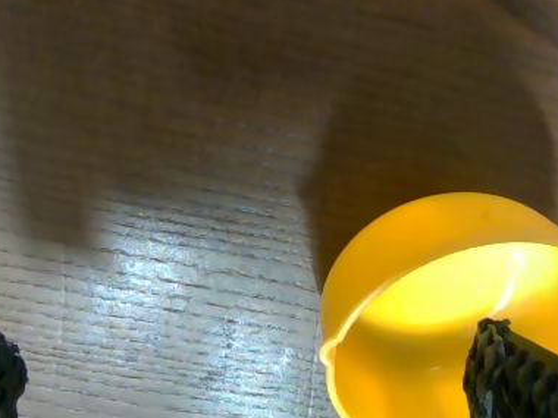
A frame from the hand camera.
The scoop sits 119 mm from the camera.
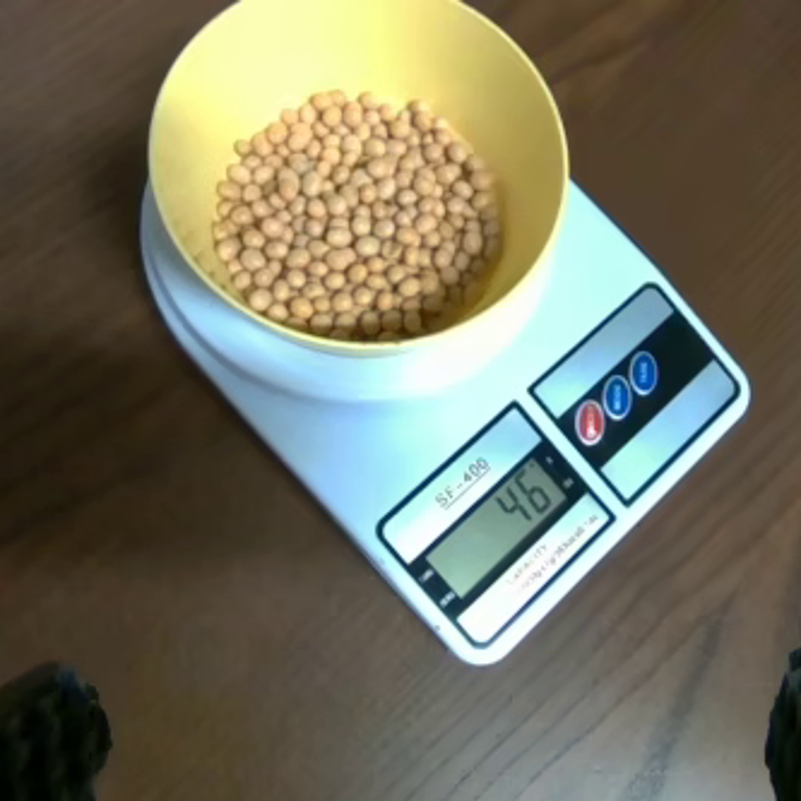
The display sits 270 mm from the camera.
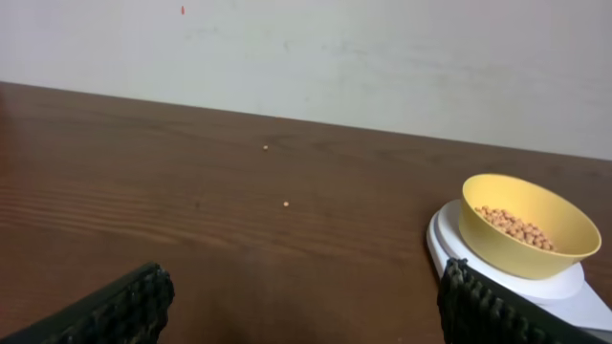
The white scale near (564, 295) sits 275 mm from the camera.
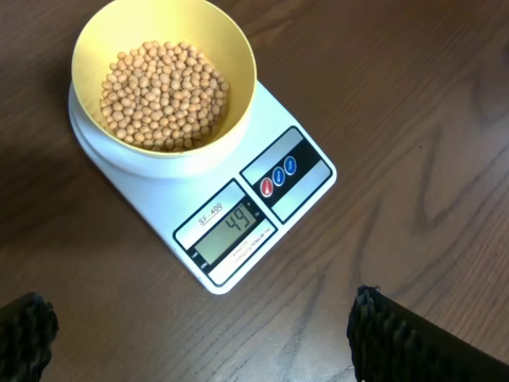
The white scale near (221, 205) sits 270 mm from the camera.
